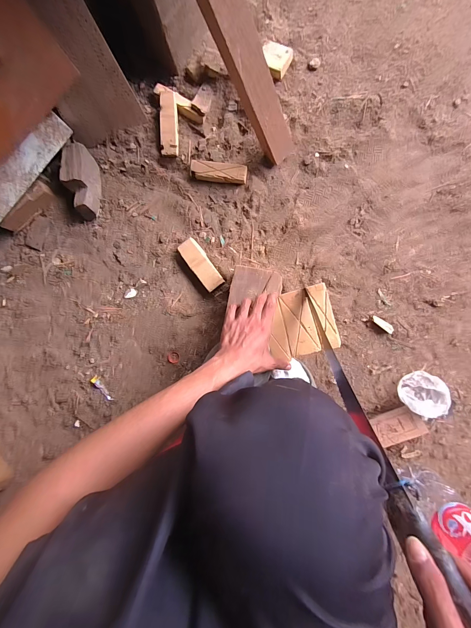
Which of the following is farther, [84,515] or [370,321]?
[370,321]

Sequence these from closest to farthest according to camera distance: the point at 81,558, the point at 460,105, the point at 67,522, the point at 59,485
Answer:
the point at 81,558, the point at 67,522, the point at 59,485, the point at 460,105

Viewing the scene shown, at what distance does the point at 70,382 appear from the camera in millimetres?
638

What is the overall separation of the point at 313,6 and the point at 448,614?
3.199 feet

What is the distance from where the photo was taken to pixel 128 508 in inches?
8.09

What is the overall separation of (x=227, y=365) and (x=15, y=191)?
57.5 cm

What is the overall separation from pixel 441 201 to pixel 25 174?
0.88 meters

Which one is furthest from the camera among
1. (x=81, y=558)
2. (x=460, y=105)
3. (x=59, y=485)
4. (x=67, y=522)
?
(x=460, y=105)

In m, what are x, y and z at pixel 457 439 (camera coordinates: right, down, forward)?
(0.489, 0.275, 0.602)

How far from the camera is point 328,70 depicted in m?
0.60

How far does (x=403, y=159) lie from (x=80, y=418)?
0.94 m

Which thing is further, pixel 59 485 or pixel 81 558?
pixel 59 485

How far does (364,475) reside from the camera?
0.531ft

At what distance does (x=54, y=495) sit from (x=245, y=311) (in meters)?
0.35

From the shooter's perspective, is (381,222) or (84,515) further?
(381,222)

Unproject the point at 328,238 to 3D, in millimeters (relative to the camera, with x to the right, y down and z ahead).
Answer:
(211, -172, 622)

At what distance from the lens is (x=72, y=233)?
0.64m

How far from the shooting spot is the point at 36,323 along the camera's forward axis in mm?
643

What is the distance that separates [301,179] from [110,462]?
2.096 ft

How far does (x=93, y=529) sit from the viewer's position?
17.9cm

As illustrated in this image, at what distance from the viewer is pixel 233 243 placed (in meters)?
0.63

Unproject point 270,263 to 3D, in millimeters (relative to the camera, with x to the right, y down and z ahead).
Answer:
(81, -118, 634)

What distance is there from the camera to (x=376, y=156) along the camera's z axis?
60.2cm
